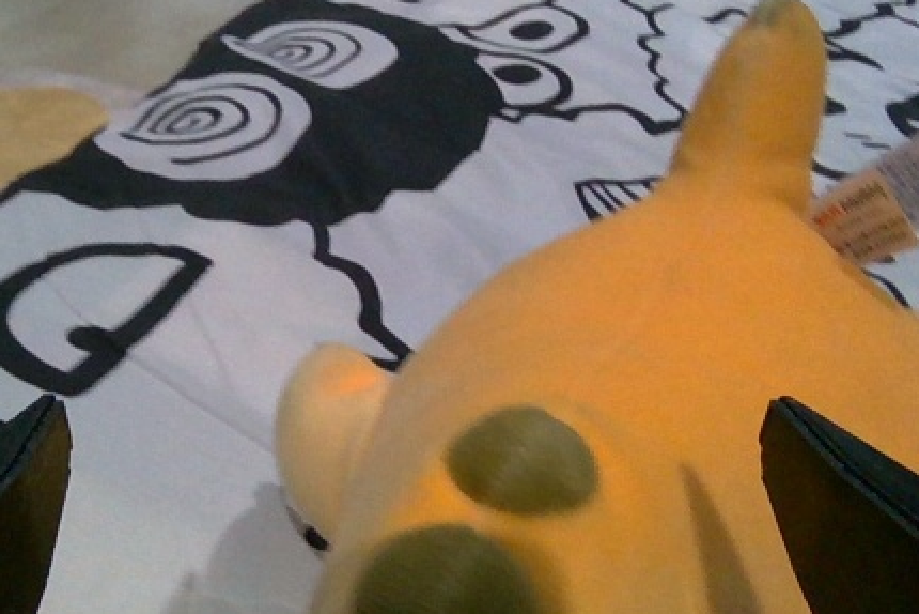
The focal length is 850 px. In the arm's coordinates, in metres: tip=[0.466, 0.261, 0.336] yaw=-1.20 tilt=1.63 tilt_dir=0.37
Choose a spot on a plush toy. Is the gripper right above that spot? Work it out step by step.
Plush toy: at (556, 563)
Spot straight below the gripper: (400, 520)
Offset right in the picture: about 0.019 m
Offset up in the picture: about -0.004 m
Picture right, in the arm's axes = (cos(yaw), sin(yaw)) = (cos(-1.20), sin(-1.20)) = (0.362, -0.932)
Picture up, in the arm's axes = (-sin(yaw), cos(yaw)) = (0.932, 0.362)
Move = offset right * picture right + offset up * picture up = 0.019 * (0.362, -0.932) + (-0.004) * (0.932, 0.362) = (0.003, -0.019) m
Goal = tip + move = (0.466, 0.261) + (0.003, -0.019) = (0.469, 0.242) m
Length of the move = sqrt(0.003^2 + (-0.019)^2) = 0.019 m
Lined up (within 0.02 m)? 0.019 < 0.02, so yes
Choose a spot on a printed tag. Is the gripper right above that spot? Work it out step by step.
Printed tag: at (868, 215)
Spot straight below the gripper: (400, 520)
Offset right in the picture: about 0.122 m
Offset up in the picture: about 0.108 m
Picture right, in the arm's axes = (cos(yaw), sin(yaw)) = (cos(-1.20), sin(-1.20)) = (0.362, -0.932)
Picture up, in the arm's axes = (-sin(yaw), cos(yaw)) = (0.932, 0.362)
Move = offset right * picture right + offset up * picture up = 0.122 * (0.362, -0.932) + 0.108 * (0.932, 0.362) = (0.145, -0.075) m
Goal = tip + move = (0.466, 0.261) + (0.145, -0.075) = (0.611, 0.186) m
Length of the move = sqrt(0.145^2 + (-0.075)^2) = 0.163 m
Lined up (within 0.02 m)? 0.163 >= 0.02, so no
